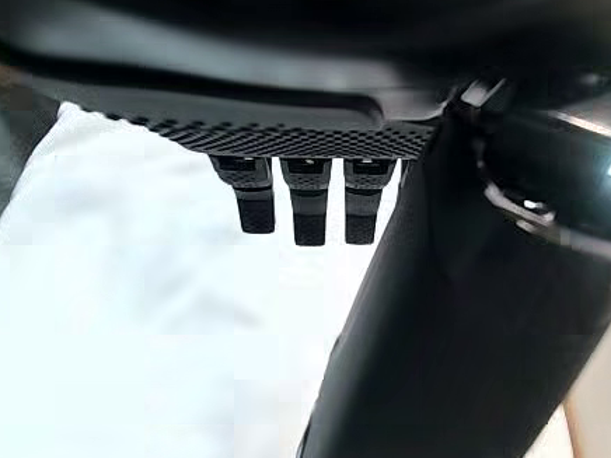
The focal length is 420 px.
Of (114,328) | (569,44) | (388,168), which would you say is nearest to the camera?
(569,44)

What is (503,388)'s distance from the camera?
64 millimetres

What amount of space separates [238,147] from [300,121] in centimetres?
3.3

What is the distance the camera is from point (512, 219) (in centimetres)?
5.8

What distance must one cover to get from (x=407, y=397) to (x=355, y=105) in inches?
1.88

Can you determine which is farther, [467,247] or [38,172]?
[38,172]

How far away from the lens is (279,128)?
7.7cm

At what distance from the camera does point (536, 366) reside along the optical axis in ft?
0.205

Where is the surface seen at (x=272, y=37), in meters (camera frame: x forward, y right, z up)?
(0.058, -0.004, 0.026)

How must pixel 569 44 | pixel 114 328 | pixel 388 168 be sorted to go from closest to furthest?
1. pixel 569 44
2. pixel 388 168
3. pixel 114 328

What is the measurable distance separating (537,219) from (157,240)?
288mm

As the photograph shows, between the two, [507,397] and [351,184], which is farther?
[351,184]

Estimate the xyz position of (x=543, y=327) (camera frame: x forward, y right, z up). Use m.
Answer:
(0.061, 0.036, -0.015)

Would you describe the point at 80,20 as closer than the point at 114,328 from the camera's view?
Yes

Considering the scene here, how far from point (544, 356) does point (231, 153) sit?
87 mm

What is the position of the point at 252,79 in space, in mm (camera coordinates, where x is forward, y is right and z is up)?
(63, -7, 22)

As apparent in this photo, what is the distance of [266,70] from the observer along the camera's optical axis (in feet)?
0.202

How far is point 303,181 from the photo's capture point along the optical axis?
167 millimetres

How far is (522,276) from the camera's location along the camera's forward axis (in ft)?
0.195

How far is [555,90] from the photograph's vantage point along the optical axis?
56mm

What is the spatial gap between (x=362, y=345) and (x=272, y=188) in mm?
130

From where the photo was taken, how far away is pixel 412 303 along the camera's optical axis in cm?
6.5

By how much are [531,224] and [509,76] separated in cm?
2.1
